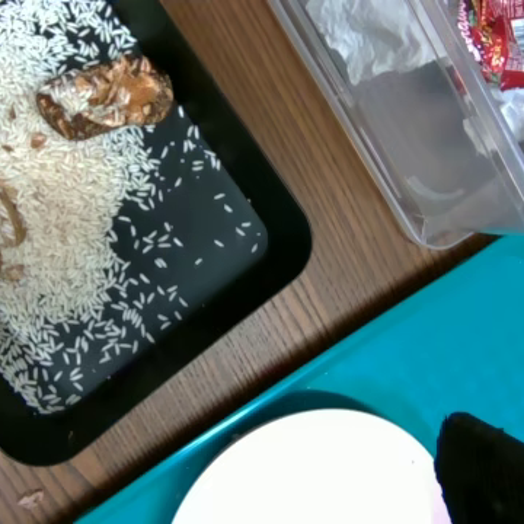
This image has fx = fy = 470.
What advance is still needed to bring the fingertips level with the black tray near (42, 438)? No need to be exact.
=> 11 centimeters
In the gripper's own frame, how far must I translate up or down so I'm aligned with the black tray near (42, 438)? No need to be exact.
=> down by 11 centimeters
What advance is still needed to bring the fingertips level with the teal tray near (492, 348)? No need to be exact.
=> 19 centimeters
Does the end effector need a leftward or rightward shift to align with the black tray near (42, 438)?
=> left
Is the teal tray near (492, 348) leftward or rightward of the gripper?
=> right
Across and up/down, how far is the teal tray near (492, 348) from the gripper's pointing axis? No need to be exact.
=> right by 19 centimeters and down by 12 centimeters
